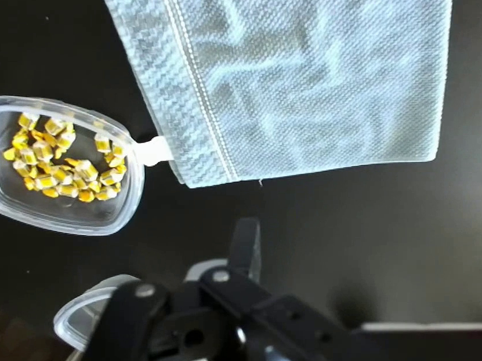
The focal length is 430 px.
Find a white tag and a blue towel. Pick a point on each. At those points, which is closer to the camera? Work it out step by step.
White tag: at (152, 150), depth: about 51.9 cm
Blue towel: at (292, 74), depth: about 46.7 cm
Depths: 46.7 < 51.9
Answer: blue towel
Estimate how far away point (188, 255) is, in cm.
64.7
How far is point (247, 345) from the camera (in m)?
0.10
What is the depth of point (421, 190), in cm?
59.2
